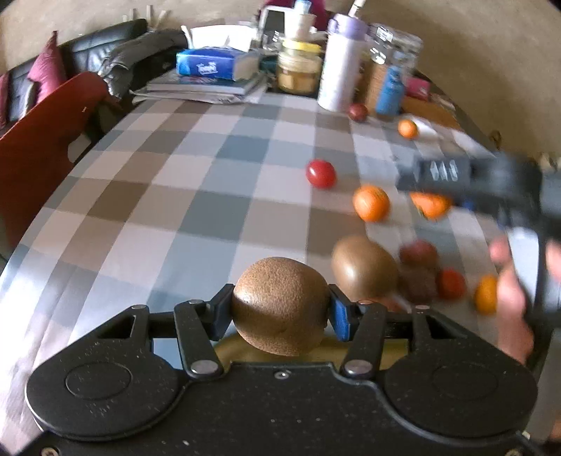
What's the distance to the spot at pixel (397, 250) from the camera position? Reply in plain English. The distance from the camera to the spot at pixel (397, 250) is 263 millimetres.
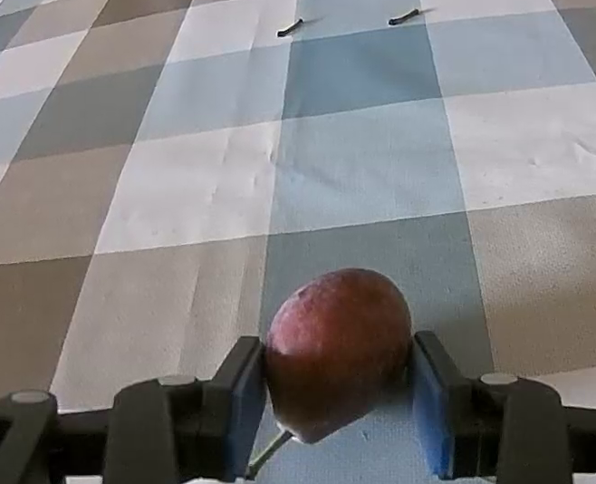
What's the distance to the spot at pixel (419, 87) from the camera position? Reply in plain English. The distance from the camera to the spot at pixel (419, 87) is 268 millimetres.
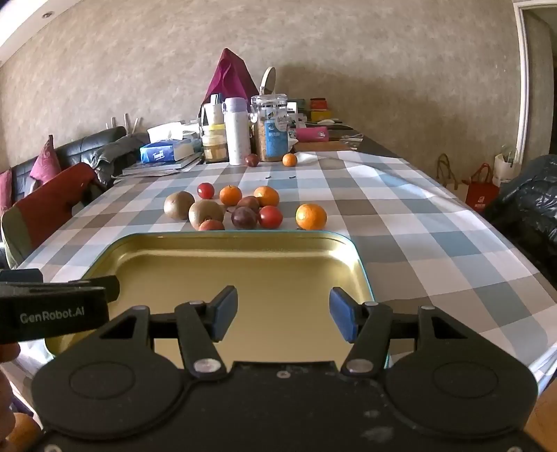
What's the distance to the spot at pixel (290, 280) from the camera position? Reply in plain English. The distance from the camera to the spot at pixel (290, 280) is 283 millimetres.
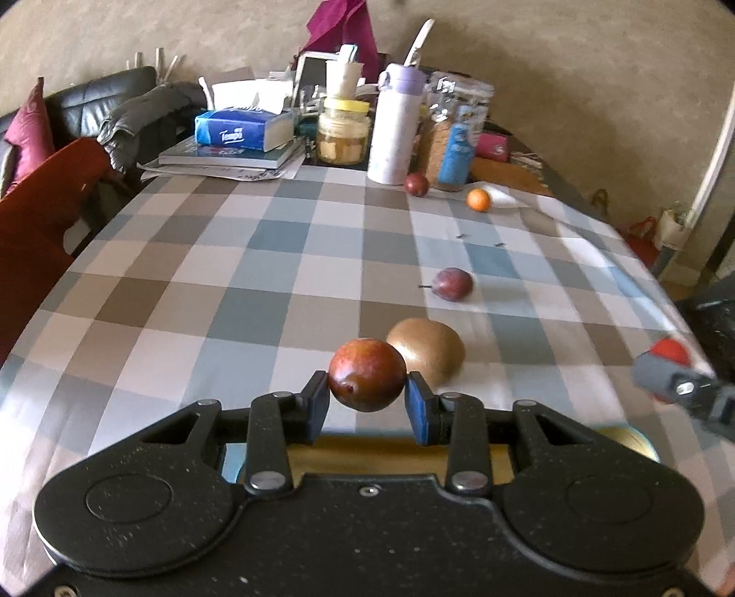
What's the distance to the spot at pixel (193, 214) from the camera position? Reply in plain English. The distance from the camera to the spot at pixel (193, 214) is 401 millimetres.
